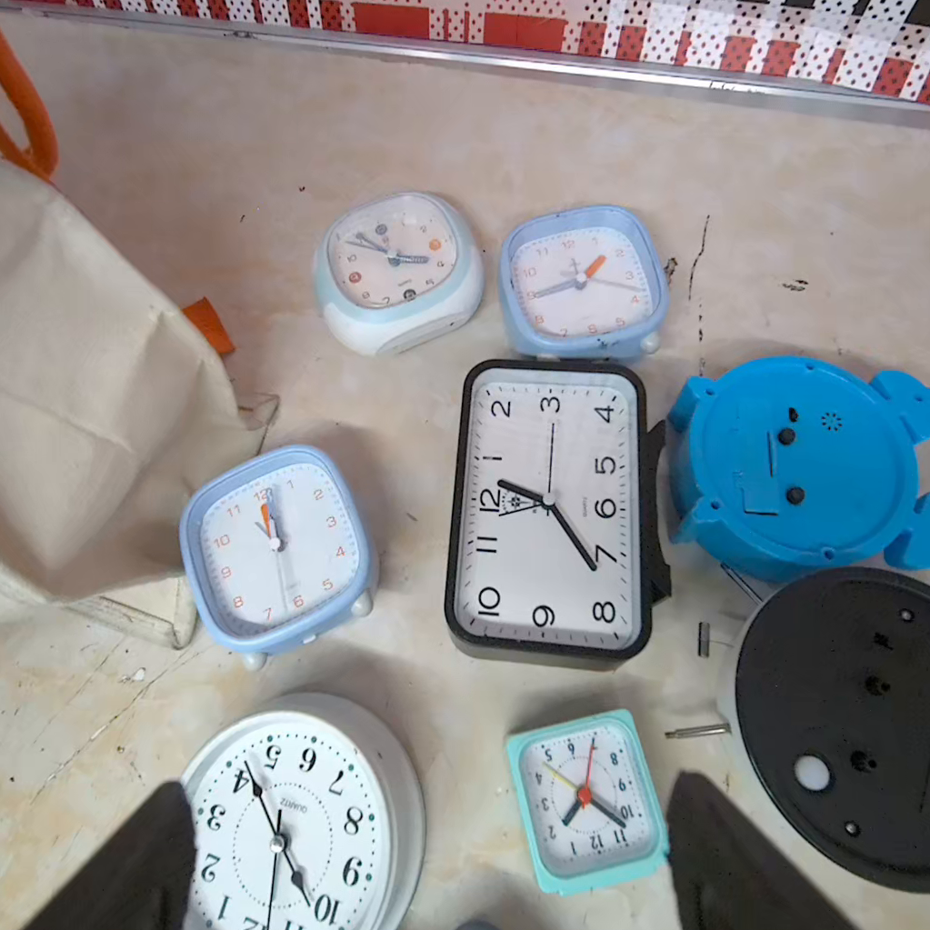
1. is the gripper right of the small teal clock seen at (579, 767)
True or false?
False
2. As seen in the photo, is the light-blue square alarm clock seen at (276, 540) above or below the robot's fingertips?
In the photo, the light-blue square alarm clock seen at (276, 540) is above the robot's fingertips.
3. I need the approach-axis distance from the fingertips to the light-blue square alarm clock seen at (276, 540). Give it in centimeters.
20.7 cm forward.
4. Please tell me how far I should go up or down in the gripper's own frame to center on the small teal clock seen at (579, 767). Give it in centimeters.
For the arm to point straight at the small teal clock seen at (579, 767), its up/down shift in gripper coordinates is 14.9 cm down.
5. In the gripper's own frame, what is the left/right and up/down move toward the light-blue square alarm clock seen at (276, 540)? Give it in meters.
It's 0.076 m left and 0.081 m down in the gripper's frame.
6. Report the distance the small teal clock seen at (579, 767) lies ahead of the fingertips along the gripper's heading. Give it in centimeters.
13.4 cm ahead.
